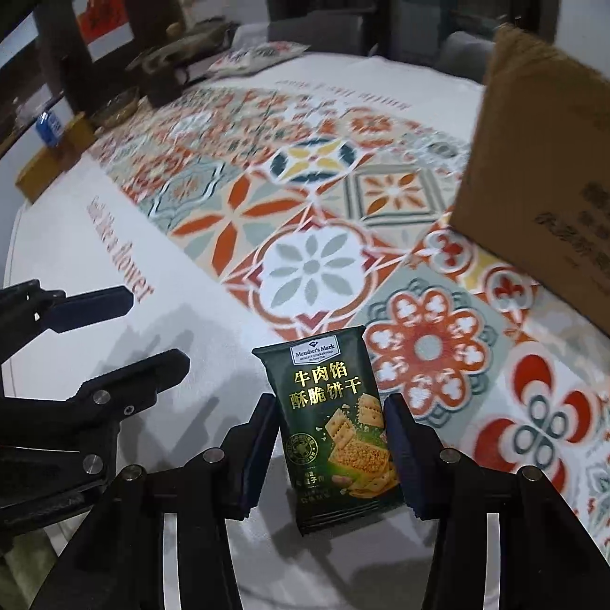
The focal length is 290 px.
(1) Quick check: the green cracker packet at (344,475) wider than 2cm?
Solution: Yes
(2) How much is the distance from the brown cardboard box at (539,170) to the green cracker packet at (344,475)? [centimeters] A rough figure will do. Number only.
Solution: 18
